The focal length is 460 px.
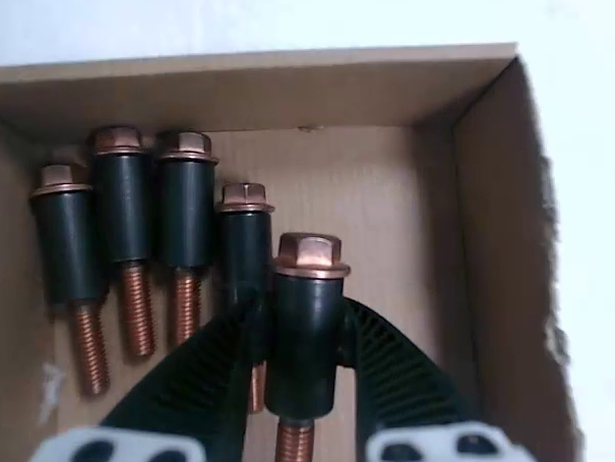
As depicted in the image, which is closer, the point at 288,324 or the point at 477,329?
the point at 288,324

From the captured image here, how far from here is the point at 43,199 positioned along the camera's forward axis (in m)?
0.147

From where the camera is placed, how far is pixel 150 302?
0.163m

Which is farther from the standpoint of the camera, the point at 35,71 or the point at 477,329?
the point at 477,329

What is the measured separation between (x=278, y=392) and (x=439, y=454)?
2.14 inches

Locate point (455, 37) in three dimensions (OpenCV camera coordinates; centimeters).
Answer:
(5.7, -7.5, 17.7)

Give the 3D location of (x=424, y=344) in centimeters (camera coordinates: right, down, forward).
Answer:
(4.3, 4.1, 16.7)

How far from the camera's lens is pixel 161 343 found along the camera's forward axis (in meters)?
0.163

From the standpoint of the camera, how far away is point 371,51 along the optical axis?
0.125m

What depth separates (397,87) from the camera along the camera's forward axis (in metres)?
0.138

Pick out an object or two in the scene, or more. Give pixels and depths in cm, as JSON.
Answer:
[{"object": "cardboard box", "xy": [251, 90], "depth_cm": 13.4}]

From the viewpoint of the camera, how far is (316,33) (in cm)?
17.6

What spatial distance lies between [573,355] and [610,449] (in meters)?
0.037

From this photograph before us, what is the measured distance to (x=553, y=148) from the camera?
173 millimetres

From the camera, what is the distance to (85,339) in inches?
6.02

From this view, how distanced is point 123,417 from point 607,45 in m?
0.208

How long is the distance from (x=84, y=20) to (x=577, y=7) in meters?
0.190
